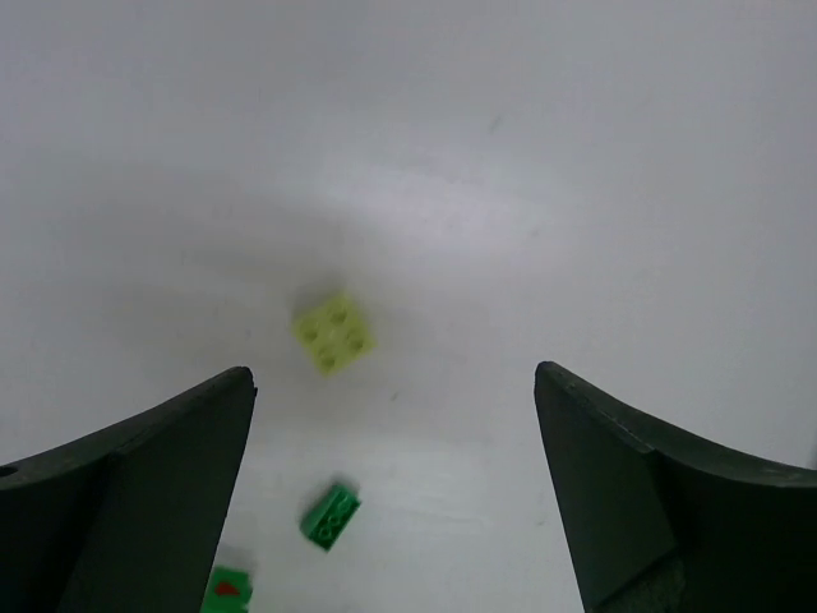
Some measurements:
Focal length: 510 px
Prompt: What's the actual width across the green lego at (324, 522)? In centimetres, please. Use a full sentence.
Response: The real-world width of the green lego at (324, 522) is close to 2.1 centimetres.

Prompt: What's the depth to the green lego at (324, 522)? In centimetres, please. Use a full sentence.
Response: From the lens, the green lego at (324, 522) is about 28.4 centimetres away.

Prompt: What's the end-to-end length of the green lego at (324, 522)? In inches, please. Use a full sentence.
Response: Measured along its longest side, the green lego at (324, 522) is about 1.4 inches.

